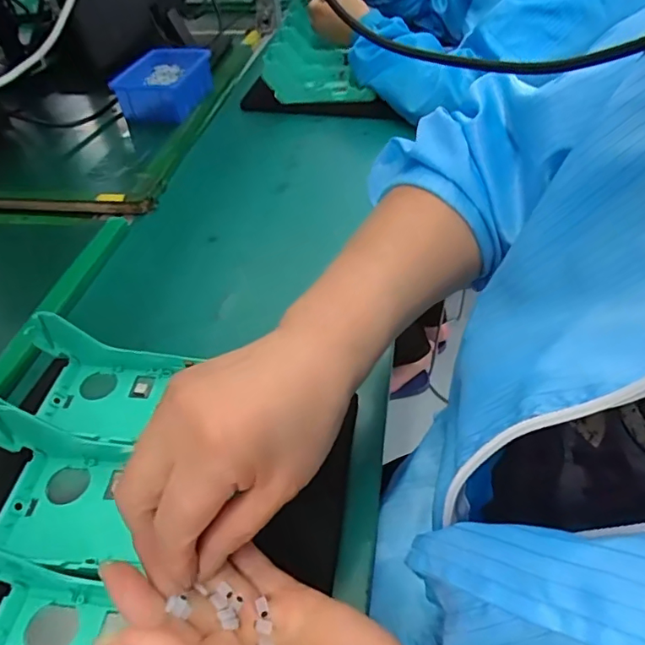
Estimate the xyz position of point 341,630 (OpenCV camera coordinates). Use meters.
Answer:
(0.008, 0.129, 0.215)

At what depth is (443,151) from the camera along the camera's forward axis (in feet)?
1.008

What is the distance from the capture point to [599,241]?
215 mm

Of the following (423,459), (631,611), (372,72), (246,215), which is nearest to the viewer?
(631,611)

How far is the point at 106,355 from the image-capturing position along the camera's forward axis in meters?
0.390

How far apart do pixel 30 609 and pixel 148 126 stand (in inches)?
23.79

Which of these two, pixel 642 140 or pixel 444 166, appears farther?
pixel 444 166

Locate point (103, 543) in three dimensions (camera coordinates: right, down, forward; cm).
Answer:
(-12.8, 12.9, 29.8)

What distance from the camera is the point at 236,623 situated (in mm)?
221

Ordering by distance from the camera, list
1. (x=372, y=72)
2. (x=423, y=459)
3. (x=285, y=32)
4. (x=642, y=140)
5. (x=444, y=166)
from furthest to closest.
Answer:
(x=285, y=32)
(x=372, y=72)
(x=423, y=459)
(x=444, y=166)
(x=642, y=140)

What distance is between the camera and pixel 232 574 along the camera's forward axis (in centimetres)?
23.8

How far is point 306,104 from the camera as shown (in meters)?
0.728

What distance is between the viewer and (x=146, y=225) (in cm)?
56.8

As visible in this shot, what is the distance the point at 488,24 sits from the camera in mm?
625

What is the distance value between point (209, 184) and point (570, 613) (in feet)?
1.938

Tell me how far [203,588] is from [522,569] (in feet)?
0.517

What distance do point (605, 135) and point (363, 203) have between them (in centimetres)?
46.9

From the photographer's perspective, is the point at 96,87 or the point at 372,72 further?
the point at 96,87

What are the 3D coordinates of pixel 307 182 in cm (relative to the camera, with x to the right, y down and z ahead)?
(-1.9, -17.7, 64.7)

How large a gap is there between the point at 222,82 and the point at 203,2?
370 mm

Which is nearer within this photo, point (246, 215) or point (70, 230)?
point (70, 230)

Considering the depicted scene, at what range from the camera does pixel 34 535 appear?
304mm

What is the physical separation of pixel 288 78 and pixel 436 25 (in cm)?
43.1
